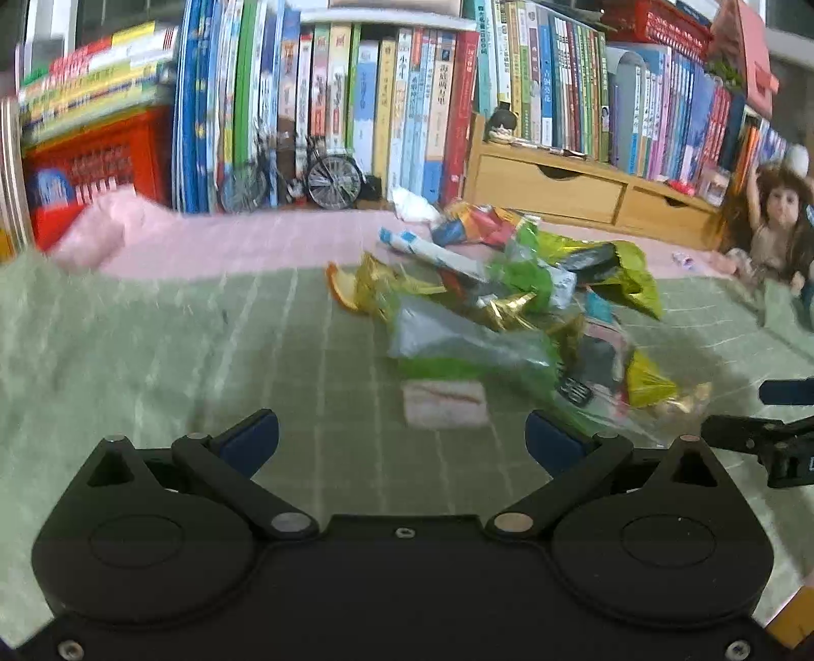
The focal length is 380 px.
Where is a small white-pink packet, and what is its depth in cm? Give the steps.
Position in the image: (443, 402)
Opposite edges: (445, 381), (445, 429)
Size in the image = 429 − 381 = 48 px
Actual size ≈ 2.6 cm
Depth = focal length × actual size ÷ size in the image = 380 × 2.6 ÷ 48 = 20.6 cm
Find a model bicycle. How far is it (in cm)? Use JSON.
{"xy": [336, 181], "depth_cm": 42.8}
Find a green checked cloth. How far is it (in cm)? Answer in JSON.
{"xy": [204, 356], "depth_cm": 21.3}
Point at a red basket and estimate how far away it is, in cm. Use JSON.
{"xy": [97, 163], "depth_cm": 30.8}
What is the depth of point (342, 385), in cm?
21.1
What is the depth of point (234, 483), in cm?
6.9
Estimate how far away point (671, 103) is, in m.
0.41
